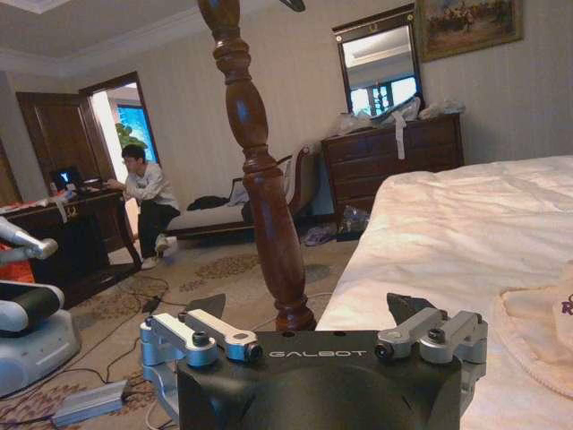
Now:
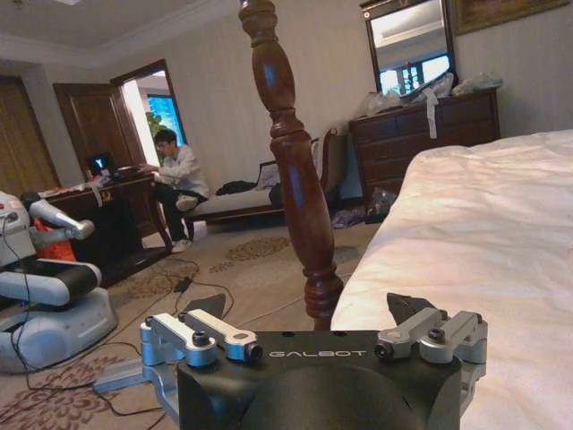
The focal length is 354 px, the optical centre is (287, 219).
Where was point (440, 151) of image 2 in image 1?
[407, 177]
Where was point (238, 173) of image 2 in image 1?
[210, 188]
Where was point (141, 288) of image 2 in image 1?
[106, 309]
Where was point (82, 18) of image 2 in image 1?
[50, 27]
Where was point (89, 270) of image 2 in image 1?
[51, 292]
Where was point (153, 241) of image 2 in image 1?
[120, 257]
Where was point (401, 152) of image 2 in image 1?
[371, 172]
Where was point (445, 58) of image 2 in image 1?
[412, 80]
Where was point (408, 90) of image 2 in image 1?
[378, 110]
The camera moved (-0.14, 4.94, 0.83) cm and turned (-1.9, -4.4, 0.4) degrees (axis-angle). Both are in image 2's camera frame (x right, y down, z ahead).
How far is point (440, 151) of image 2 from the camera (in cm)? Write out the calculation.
Match in image 1: (407, 177)
Lens distortion: small
Corrected for the turn = (407, 177) rotated by (1.9, 4.4, -0.4) degrees = (438, 163)
Disparity in y = 163 - 151 = 12 px
Pixels from centre = 163 - 219 = -56 px
Depth = (focal length · move down - pixels from centre · move ahead) / disparity = (354 · 4.94 - (-56) · 0.83) / 12 = (1748.76 - (-46.48)) / 12 = 1795.24 / 12 = 149.6 cm
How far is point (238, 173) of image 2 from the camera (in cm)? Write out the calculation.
Match in image 1: (210, 188)
Lens distortion: small
Corrected for the turn = (210, 188) rotated by (1.9, 4.4, -0.4) degrees = (238, 177)
Disparity in y = 177 - 173 = 4 px, too small to triangulate
Estimated depth ≈ 425.8 cm
